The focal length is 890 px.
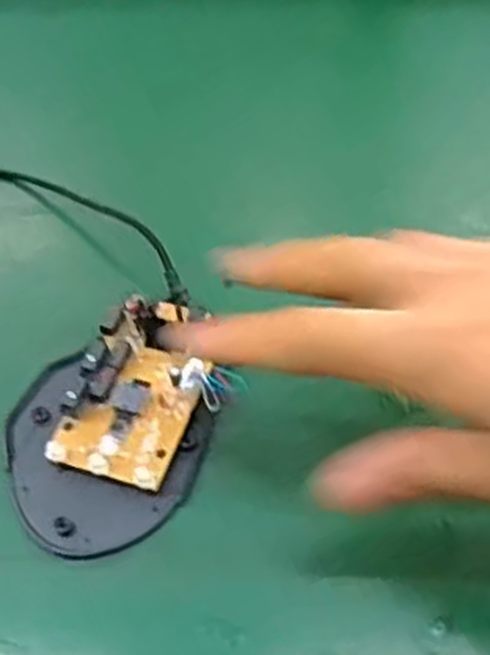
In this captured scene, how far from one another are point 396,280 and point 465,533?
9.9 cm

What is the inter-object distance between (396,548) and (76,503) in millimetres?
114

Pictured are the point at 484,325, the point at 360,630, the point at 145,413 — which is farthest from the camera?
the point at 145,413

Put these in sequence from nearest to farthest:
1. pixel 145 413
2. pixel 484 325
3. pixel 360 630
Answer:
pixel 484 325 < pixel 360 630 < pixel 145 413

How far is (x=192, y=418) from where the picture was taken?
1.081 ft

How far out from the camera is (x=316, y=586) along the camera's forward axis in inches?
11.91

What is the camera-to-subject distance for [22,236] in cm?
41.6

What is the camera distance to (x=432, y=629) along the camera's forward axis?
292 millimetres

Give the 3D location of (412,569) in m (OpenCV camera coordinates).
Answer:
(0.058, 0.083, 0.302)

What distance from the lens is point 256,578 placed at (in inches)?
11.97

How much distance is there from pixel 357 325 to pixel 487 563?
10.4 centimetres

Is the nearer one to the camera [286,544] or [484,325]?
[484,325]

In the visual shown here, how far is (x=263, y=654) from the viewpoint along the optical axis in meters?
0.292

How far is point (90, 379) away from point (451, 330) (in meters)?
0.149

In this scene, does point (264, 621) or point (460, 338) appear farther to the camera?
point (264, 621)

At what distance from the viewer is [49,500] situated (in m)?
0.316

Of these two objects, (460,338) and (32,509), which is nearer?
(460,338)

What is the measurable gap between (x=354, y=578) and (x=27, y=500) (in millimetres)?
119

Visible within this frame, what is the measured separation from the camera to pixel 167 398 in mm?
333

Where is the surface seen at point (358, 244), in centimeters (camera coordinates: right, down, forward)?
(3.5, -2.5, 27.5)

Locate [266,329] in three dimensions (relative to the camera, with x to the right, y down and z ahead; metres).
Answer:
(0.007, 0.001, 0.274)

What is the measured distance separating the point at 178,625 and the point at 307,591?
0.045m

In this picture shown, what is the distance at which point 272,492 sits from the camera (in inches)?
12.49
